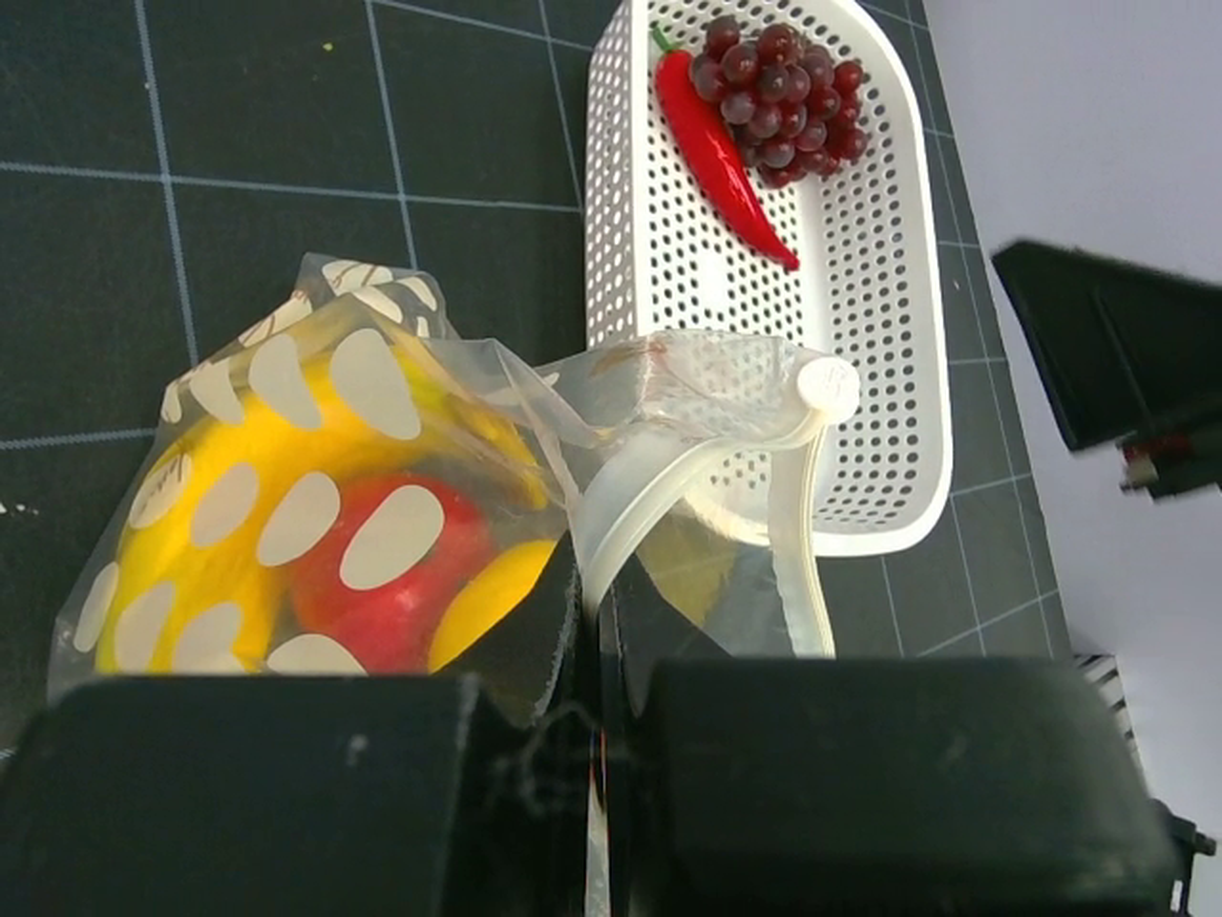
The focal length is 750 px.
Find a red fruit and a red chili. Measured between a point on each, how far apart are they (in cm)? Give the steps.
Red fruit: at (850, 75), depth ≈ 48.0 cm
Red chili: at (707, 144), depth ≈ 46.0 cm
Offset in the image plane ≈ 10.9 cm
Depth offset = 48.0 - 46.0 = 2.0 cm
Total distance = √(offset in the image plane² + depth offset²) = √(10.9² + 2.0²) = 11.1 cm
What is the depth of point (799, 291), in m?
0.527
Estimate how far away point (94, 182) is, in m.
0.299
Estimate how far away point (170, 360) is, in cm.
30.4
